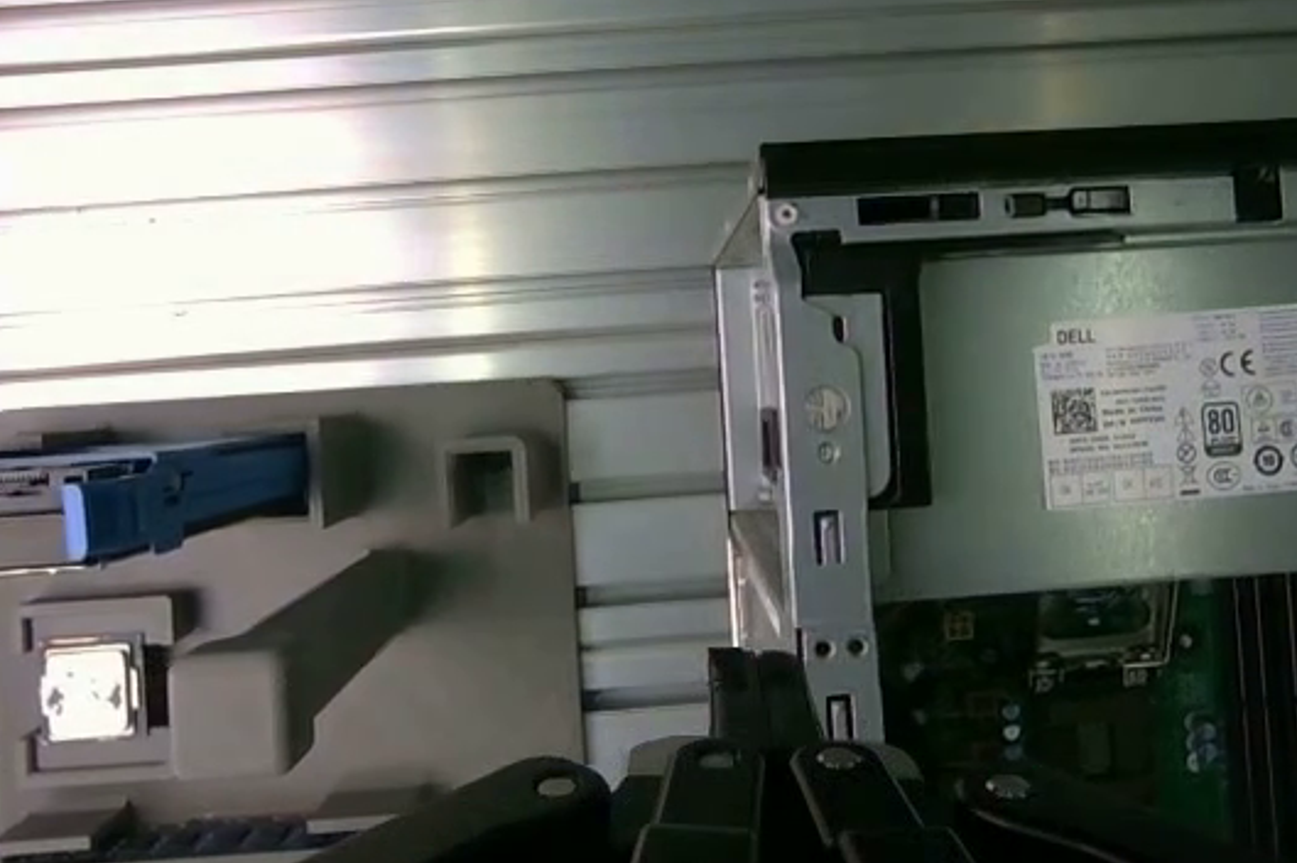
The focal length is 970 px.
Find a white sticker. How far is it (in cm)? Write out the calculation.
Location: (1209, 400)
Opposite edges: (1196, 311), (1211, 497)
Size in pixels = sqrt((1211 - 1196)^2 + (497 - 311)^2) = 187 px
Real size ≈ 4.2 cm
Distance = focal length * real size / size in pixels = 970 * 4.2 / 187 = 21.8 cm
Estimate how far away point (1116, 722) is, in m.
0.356
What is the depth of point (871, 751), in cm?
11.6
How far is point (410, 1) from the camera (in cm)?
37.8
